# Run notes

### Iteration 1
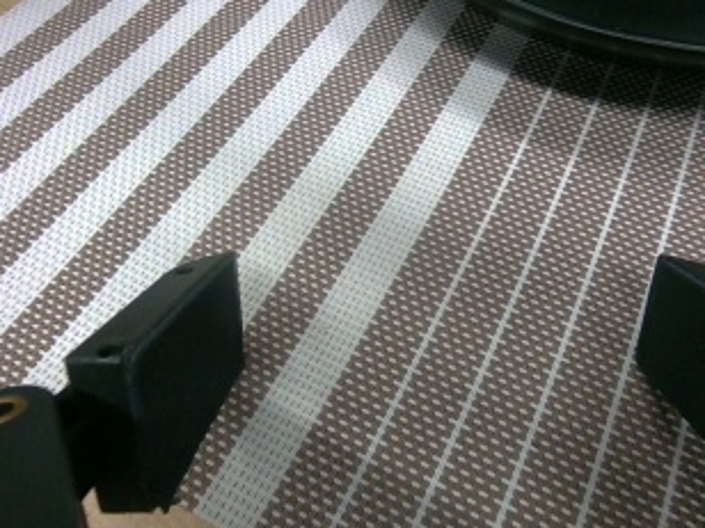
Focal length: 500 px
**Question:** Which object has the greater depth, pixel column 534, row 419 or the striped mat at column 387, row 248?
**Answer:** the striped mat at column 387, row 248

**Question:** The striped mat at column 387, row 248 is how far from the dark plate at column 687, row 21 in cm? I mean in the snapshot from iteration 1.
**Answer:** 10.0 centimeters


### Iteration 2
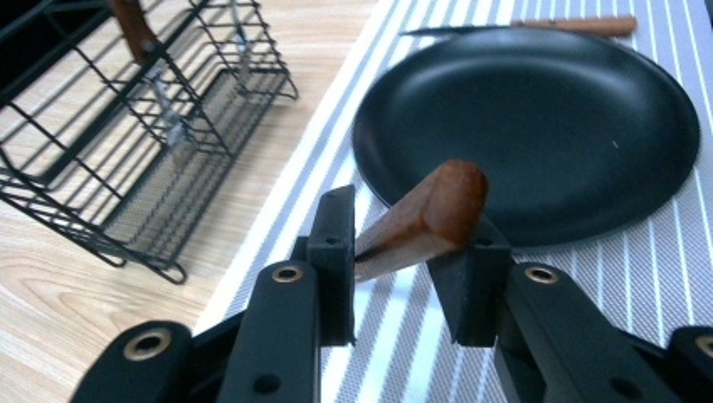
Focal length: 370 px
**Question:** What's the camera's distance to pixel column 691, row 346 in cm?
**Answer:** 5.5 centimeters

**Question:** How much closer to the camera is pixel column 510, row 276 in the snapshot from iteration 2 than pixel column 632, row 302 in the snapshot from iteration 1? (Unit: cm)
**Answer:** 3.0 centimeters

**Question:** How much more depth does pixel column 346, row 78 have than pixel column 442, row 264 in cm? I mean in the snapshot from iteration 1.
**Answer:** 3.0 centimeters

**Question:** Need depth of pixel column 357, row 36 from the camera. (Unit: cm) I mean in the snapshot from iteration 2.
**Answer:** 40.4 centimeters

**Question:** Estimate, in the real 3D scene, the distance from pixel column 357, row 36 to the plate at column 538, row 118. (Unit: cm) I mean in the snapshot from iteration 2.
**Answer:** 22.8 centimeters

